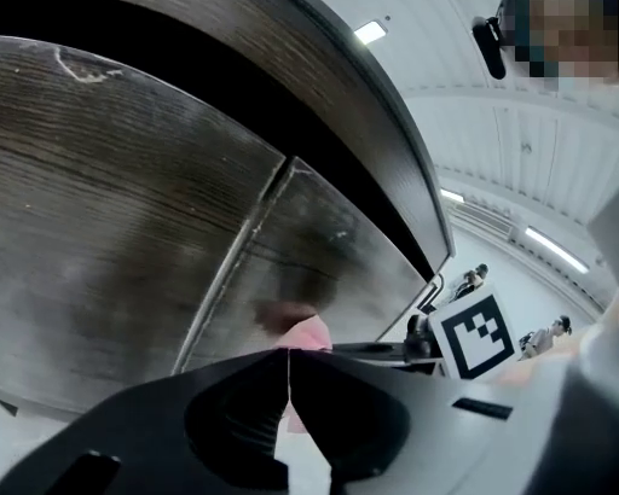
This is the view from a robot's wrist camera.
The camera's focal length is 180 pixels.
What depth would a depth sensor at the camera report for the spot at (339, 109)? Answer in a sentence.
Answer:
The picture puts the spot at (339, 109) at a depth of 101 mm.
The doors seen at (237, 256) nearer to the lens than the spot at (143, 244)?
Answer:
no
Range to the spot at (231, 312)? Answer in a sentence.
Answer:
The spot at (231, 312) lies at roughly 139 mm from the camera.
